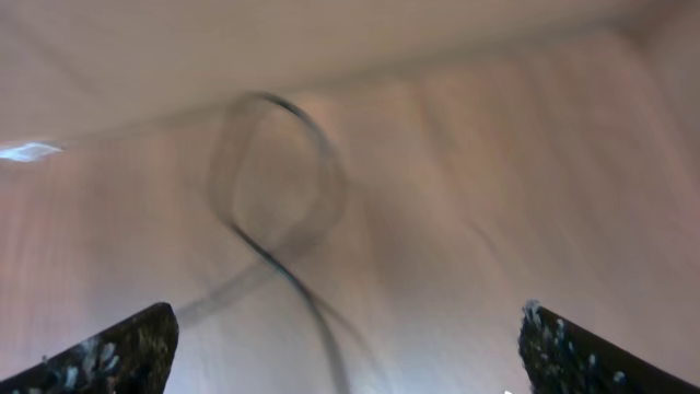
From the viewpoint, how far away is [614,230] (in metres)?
0.374

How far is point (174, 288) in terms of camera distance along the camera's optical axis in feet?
1.172

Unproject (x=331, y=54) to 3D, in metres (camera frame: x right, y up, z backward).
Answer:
(-0.021, 0.155, -0.383)

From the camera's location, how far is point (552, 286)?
357mm

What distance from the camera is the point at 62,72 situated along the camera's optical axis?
12.85 inches

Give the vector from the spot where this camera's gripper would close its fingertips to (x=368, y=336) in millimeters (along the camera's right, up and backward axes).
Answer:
(17, -100, -248)

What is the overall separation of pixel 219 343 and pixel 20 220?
0.855ft

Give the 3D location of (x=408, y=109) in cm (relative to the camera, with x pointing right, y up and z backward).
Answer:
(6.7, 10.3, -41.7)

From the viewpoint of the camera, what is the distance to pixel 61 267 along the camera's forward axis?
36.4 cm

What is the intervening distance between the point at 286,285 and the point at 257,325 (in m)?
0.046

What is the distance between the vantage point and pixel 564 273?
0.361 metres

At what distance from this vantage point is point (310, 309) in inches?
13.80

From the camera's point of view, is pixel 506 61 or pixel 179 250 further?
pixel 506 61

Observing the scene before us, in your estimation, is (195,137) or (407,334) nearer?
(407,334)

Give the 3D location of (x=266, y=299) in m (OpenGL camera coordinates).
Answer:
(-0.084, -0.101, -0.353)

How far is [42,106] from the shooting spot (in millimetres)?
361

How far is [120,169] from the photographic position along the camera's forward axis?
397 mm

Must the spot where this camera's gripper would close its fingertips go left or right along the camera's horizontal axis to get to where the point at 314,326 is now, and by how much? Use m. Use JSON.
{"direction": "left", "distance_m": 0.035}

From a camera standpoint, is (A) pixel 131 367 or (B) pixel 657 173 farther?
(B) pixel 657 173

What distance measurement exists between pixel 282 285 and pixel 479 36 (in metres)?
0.354

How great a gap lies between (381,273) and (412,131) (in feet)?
0.538

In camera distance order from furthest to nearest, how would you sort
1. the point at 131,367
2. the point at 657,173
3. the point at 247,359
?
the point at 657,173 → the point at 247,359 → the point at 131,367

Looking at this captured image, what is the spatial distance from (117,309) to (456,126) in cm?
40.9

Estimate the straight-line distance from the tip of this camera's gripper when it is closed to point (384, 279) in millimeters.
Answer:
270

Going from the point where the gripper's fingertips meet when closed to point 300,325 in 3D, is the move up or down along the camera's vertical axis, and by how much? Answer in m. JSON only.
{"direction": "down", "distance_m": 0.091}

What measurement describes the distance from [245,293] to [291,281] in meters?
0.047

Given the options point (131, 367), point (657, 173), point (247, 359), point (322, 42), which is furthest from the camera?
point (657, 173)
